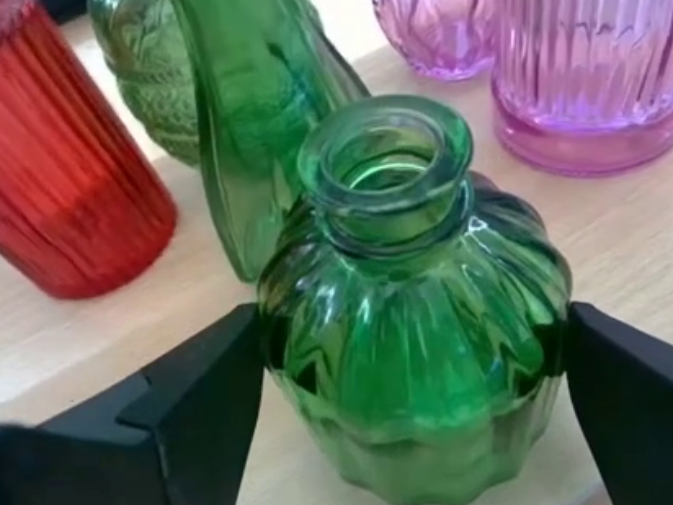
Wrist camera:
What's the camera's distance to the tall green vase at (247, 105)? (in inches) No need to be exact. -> roughly 5in
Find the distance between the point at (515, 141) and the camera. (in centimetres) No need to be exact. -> roughly 18cm
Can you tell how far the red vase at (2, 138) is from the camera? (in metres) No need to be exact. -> roughly 0.15m
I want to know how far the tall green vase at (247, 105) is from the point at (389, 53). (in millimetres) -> roughly 140mm
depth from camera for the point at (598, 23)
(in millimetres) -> roughly 141mm
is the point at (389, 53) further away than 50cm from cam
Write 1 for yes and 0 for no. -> 0
